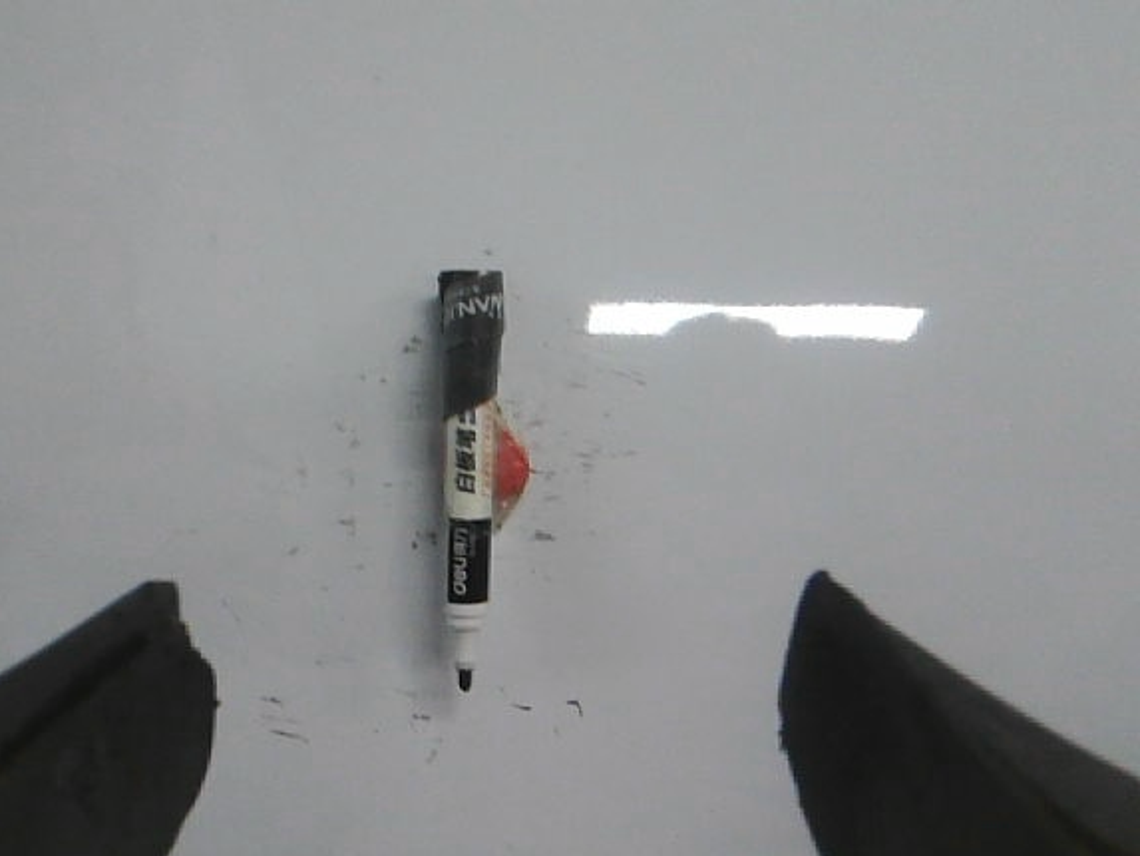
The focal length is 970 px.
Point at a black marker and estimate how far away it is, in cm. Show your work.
Location: (470, 293)
Endpoints: (470, 271), (470, 685)
Apparent size = 685 - 271 = 414 px
Real size ≈ 13.5 cm
Depth = focal length × real size / apparent size = 970 × 13.5 / 414 = 31.6 cm
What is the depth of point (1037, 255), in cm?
33.6
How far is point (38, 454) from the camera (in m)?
0.345
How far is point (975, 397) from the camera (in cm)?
33.9
